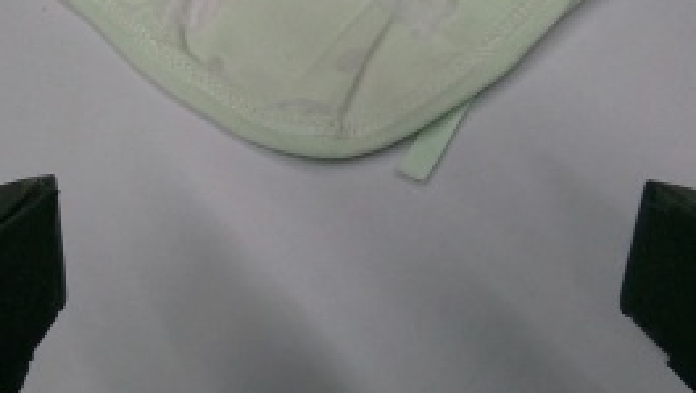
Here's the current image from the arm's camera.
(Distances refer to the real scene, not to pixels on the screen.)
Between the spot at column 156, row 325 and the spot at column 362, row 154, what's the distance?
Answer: Approx. 6.3 centimetres.
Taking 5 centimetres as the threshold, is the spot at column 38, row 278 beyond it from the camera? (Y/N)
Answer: Y.
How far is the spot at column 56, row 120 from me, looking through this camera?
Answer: Approx. 15.3 centimetres.
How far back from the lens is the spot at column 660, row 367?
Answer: Approx. 12.1 centimetres.
